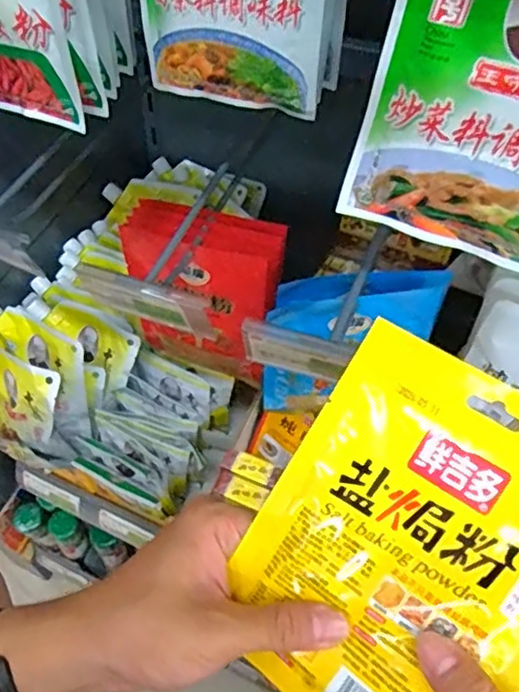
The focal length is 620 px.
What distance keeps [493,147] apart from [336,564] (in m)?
0.200

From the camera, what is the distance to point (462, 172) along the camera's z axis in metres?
0.297

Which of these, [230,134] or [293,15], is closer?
[293,15]

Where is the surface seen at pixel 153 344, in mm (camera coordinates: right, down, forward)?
(-110, -2, 620)

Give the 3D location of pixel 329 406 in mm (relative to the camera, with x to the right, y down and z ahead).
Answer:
(32, 29, 301)

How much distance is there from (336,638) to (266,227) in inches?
11.59

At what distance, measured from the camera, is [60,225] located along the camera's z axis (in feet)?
2.349

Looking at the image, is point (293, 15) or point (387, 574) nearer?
point (387, 574)

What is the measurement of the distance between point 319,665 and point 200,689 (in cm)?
76.3

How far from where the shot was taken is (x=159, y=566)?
0.959 feet

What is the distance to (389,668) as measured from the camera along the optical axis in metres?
0.281

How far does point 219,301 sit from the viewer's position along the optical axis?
505 mm

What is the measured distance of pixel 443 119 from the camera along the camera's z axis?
0.285 meters

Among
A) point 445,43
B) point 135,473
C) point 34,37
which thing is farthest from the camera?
point 135,473

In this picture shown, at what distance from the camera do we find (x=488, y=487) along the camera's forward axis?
0.926 ft

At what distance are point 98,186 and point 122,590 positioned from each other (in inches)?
21.92

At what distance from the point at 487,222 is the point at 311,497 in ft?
0.508

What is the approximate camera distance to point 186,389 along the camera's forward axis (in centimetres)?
66.0

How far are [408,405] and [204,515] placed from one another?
113mm

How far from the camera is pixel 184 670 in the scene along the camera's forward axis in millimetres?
275

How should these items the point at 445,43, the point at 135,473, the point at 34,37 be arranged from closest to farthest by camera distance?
1. the point at 445,43
2. the point at 34,37
3. the point at 135,473

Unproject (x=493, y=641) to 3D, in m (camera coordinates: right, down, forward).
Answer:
(0.095, 0.122, 0.270)

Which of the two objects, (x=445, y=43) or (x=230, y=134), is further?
(x=230, y=134)
